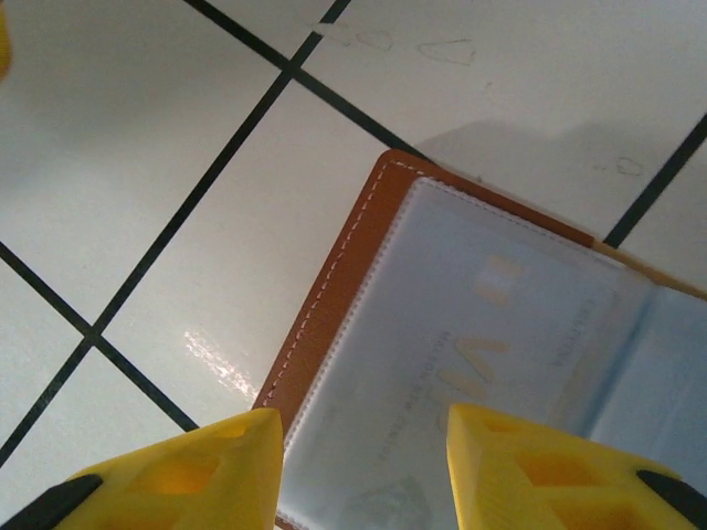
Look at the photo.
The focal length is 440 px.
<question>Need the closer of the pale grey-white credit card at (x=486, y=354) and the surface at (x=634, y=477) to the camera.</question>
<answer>The surface at (x=634, y=477)</answer>
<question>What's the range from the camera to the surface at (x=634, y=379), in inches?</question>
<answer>4.1 inches</answer>
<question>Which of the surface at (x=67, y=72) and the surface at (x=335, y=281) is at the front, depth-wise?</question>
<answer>The surface at (x=335, y=281)</answer>
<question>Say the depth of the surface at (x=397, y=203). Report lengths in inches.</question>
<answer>4.5 inches</answer>
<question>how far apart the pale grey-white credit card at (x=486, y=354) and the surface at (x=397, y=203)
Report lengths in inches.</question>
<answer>1.7 inches</answer>
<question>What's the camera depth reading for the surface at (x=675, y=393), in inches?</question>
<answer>4.0 inches</answer>
